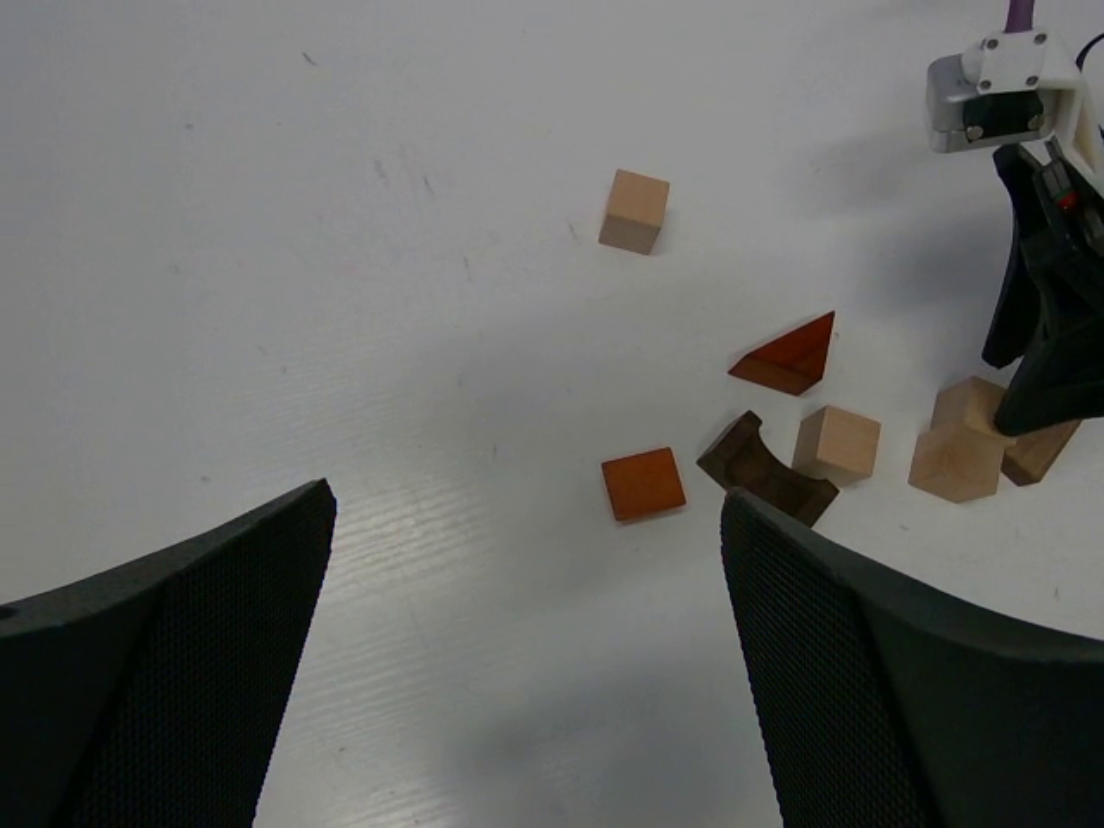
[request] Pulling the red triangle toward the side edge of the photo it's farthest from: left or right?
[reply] left
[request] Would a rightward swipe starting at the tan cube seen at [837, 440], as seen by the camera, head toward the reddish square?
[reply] no
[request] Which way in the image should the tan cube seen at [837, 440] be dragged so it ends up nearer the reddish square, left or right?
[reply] left
